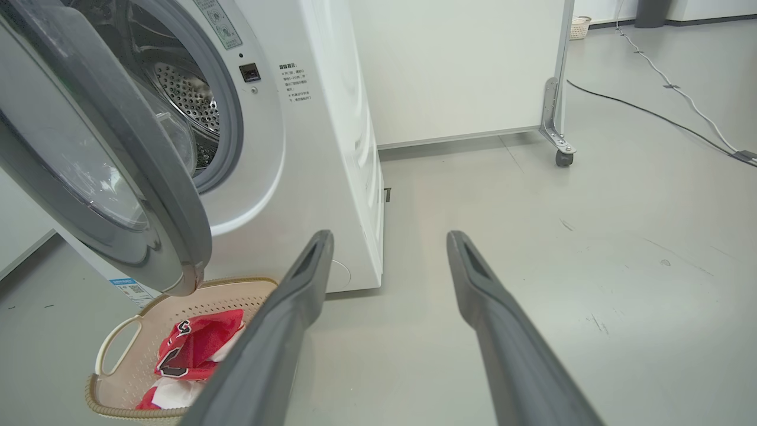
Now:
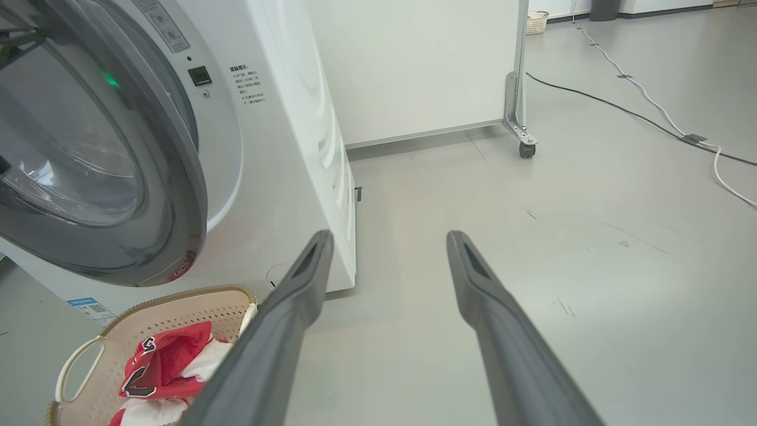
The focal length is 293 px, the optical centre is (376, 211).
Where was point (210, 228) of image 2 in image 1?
[247, 220]
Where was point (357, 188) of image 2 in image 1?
[386, 189]
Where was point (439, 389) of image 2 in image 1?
[462, 397]
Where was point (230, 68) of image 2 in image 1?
[280, 66]
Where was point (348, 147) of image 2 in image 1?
[380, 147]
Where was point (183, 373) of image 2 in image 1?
[213, 357]
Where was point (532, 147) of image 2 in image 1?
[570, 155]
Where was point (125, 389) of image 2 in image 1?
[160, 368]
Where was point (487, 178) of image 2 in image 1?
[520, 185]
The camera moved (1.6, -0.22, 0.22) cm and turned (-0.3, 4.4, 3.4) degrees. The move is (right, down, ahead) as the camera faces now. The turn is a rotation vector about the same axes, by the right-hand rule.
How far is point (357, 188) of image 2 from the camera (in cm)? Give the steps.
Match in image 1: (386, 189)
Lens distortion: small
With the camera's turn undone = (386, 189) rotated by (0.3, -4.4, -3.4) degrees = (362, 188)
Parallax in x = 362 − 357 = 5 px, too small to triangulate
Estimated depth ≈ 94.1 cm
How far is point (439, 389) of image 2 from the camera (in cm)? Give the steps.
Match in image 1: (462, 397)
Lens distortion: small
With the camera's turn undone = (462, 397) rotated by (0.3, -4.4, -3.4) degrees = (448, 386)
Parallax in x = 448 − 439 = 9 px, too small to triangulate
Estimated depth ≈ 44.1 cm
